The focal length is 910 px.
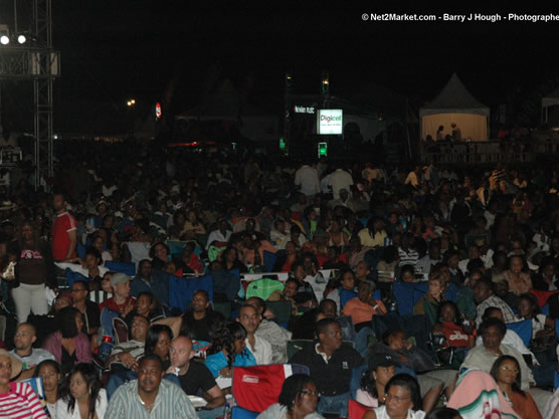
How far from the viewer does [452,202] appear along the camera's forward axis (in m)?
16.6

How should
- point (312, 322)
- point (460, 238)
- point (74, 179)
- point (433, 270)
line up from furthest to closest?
point (74, 179) → point (460, 238) → point (433, 270) → point (312, 322)

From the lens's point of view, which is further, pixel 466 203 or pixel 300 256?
pixel 466 203

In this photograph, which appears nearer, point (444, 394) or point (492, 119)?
point (444, 394)

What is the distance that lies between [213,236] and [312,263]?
2.49m

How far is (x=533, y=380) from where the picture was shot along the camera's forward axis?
7.28m

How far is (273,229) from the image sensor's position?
1305 centimetres

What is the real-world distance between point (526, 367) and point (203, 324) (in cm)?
278

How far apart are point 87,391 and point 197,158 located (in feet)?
70.6

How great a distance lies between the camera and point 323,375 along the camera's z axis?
679 cm

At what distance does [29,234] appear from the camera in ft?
28.9

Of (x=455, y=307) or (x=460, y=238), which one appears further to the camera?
(x=460, y=238)

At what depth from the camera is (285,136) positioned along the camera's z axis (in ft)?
108

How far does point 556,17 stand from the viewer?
129 feet

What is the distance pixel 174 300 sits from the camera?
9.85 meters

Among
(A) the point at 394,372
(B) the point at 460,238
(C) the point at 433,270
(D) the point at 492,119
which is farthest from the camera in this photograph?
(D) the point at 492,119

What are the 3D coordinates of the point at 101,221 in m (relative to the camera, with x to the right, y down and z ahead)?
(-2.72, 0.18, 13.86)

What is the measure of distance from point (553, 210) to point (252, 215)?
4.79m

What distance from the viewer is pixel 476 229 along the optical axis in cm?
1332

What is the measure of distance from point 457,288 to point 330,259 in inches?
81.5

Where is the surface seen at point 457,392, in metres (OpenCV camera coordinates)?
(1.13, 1.16, 5.79)

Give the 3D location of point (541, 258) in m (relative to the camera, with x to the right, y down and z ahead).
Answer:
(3.18, 0.60, 11.10)

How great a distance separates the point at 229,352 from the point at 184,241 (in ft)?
16.9
